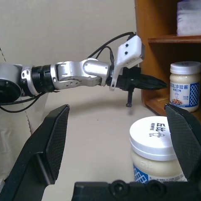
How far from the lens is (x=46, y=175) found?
7.2cm

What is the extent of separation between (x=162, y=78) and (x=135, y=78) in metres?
0.074

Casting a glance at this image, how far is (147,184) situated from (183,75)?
26.7cm

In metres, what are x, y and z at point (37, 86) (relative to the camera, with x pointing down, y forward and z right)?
(-0.030, 0.350, -0.133)

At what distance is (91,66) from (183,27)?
0.599 ft

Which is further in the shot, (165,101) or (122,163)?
(165,101)

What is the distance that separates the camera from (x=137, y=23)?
32.7 cm

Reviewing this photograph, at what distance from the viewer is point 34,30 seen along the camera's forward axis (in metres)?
0.838

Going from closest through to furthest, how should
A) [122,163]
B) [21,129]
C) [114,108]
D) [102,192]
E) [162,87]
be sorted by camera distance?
[102,192]
[122,163]
[162,87]
[114,108]
[21,129]

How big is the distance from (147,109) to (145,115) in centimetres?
2.6

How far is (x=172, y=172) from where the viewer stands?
0.462 ft

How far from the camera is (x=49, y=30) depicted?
2.766 ft

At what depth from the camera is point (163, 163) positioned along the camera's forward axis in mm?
140

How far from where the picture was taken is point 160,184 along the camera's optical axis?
0.198ft

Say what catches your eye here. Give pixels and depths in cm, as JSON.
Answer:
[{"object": "table bottle", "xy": [158, 146], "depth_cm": 13.7}]

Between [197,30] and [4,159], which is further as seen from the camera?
[4,159]

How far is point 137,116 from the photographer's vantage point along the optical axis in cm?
36.9

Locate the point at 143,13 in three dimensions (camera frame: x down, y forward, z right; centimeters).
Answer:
(-17.0, 31.7, 8.4)
